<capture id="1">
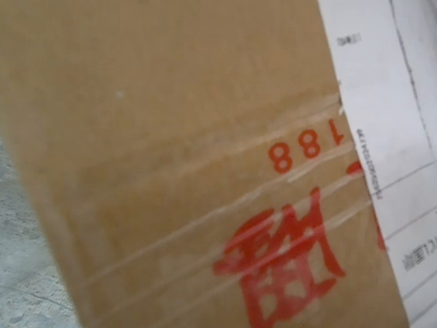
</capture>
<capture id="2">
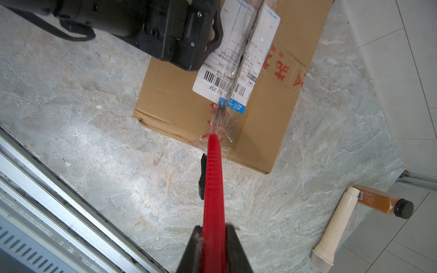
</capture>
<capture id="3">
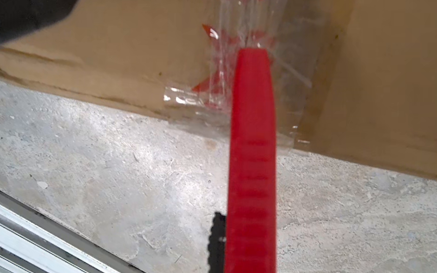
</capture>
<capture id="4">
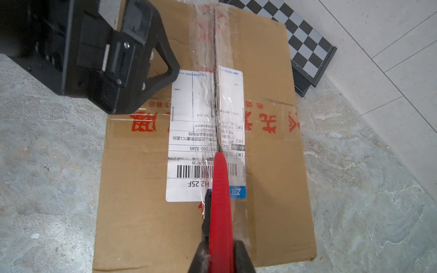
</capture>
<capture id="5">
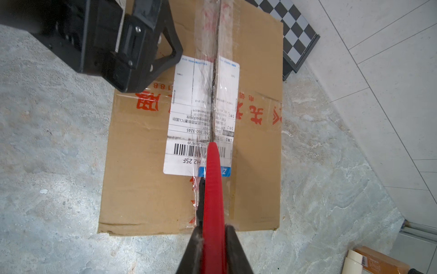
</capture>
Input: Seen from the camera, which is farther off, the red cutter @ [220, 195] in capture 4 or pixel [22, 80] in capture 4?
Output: pixel [22, 80] in capture 4
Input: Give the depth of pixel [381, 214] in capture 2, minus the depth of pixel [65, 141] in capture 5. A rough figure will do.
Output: 270mm
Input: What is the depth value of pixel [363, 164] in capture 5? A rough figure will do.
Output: about 438mm
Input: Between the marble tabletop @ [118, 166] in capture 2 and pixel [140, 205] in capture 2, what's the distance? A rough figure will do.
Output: about 86mm
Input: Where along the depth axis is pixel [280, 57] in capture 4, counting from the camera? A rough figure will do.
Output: about 229mm
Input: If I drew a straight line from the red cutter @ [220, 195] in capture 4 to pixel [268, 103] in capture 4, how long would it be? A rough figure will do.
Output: about 140mm
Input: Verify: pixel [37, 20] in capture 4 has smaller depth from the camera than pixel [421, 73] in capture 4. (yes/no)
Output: yes
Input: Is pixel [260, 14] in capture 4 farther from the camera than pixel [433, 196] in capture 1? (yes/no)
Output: yes
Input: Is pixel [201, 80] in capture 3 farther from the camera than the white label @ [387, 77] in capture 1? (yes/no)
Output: yes
